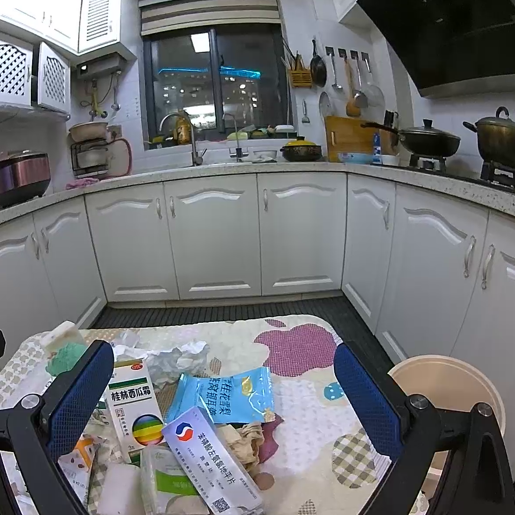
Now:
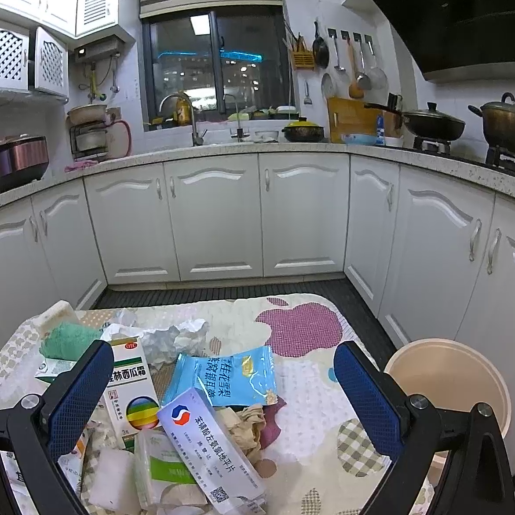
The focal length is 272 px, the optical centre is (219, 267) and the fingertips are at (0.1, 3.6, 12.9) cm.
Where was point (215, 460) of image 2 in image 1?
[217, 473]
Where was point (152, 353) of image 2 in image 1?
[156, 373]
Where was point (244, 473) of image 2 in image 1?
[244, 485]
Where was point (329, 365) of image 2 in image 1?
[325, 383]
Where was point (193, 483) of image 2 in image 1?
[196, 495]
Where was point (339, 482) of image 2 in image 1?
[334, 493]
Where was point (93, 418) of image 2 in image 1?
[100, 433]
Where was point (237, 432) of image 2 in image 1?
[237, 447]
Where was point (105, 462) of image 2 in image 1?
[112, 475]
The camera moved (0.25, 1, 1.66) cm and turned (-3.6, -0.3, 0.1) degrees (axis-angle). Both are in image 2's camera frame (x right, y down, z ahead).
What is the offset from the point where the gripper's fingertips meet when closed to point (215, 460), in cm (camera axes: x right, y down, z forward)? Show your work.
Match in image 1: (217, 473)
Lens distortion: too large to triangulate
Depth by eye ≈ 17.7 cm
Right of the camera ≈ -0.3 cm
Down from the camera ≈ 15.4 cm
From the fingertips = (right, down, depth) − fingertips = (-0.3, 15.4, 17.7) − (0.1, 3.6, 12.9) = (-0.4, 11.8, 4.8) cm
Between the fingers? no
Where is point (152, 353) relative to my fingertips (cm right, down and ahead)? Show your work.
Match in image 1: (156, 373)
Lens distortion: small
Without the rotation = (156, 373) rotated by (3.6, 0.3, -0.1) degrees = (159, 354)
Shift in x = 159 − 152 = 7 px, too small to triangulate
Depth by eye ≈ 29.8 cm
Right of the camera ≈ -7.7 cm
Down from the camera ≈ 10.0 cm
From the fingertips = (right, down, depth) − fingertips = (-7.7, 10.0, 29.8) − (0.1, 3.6, 12.9) = (-7.8, 6.4, 16.9) cm
Between the fingers? no
